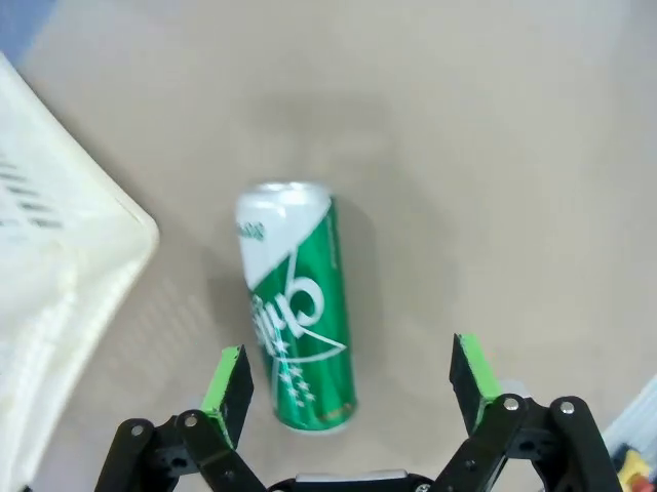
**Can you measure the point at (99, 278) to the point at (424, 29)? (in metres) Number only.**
0.241

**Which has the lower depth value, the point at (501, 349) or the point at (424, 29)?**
point at (424, 29)

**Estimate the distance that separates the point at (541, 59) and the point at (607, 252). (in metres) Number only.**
0.147

